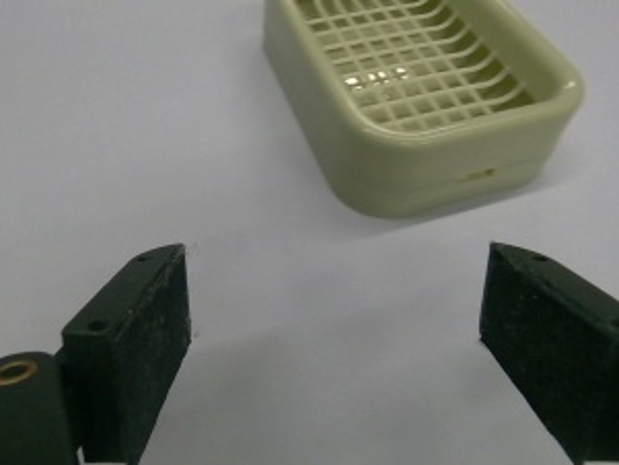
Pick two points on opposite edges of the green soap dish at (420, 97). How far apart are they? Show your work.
Actual size ≈ 10.1 cm
Opposite edges: (290, 109), (578, 109)
Size in pixels = 578 - 290 = 288 px
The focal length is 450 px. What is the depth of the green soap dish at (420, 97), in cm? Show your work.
Depth = focal length × actual size / size in pixels = 450 × 10.1 / 288 = 15.8 cm
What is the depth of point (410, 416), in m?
0.121
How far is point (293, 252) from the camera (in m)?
0.148
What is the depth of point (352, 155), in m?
0.143
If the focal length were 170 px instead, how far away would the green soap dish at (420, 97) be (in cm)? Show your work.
Depth = focal length × actual size / size in pixels = 170 × 10.1 / 288 = 6.0 cm
